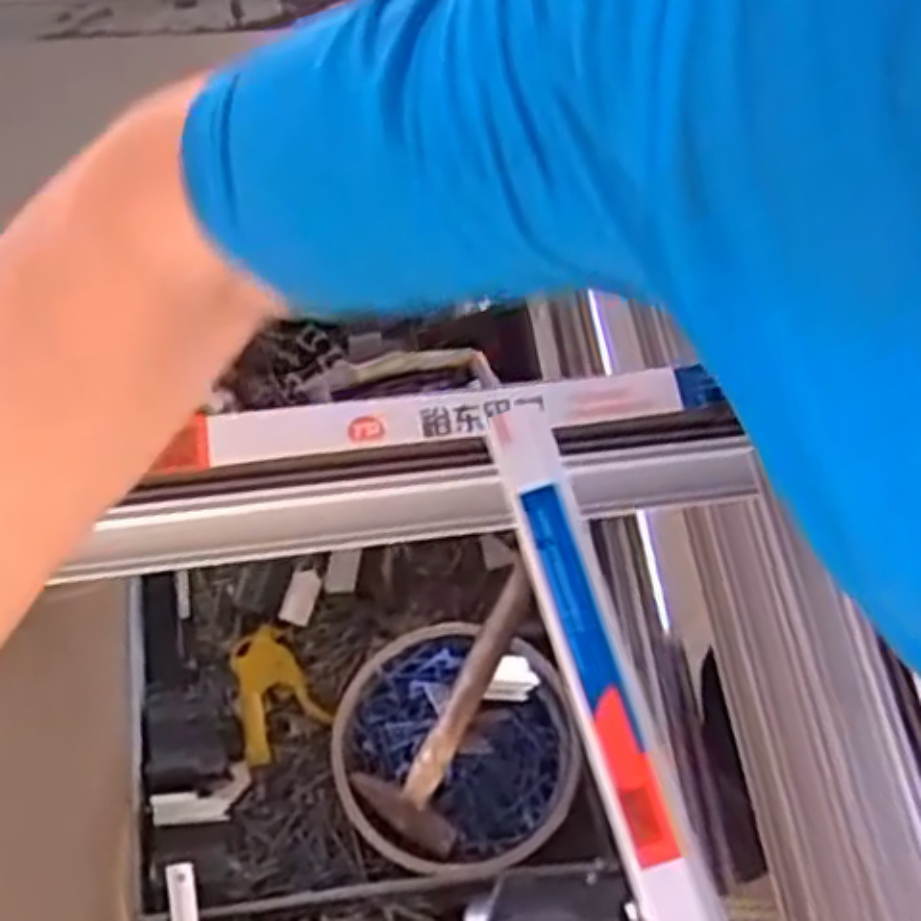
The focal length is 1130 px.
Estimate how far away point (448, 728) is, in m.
0.894
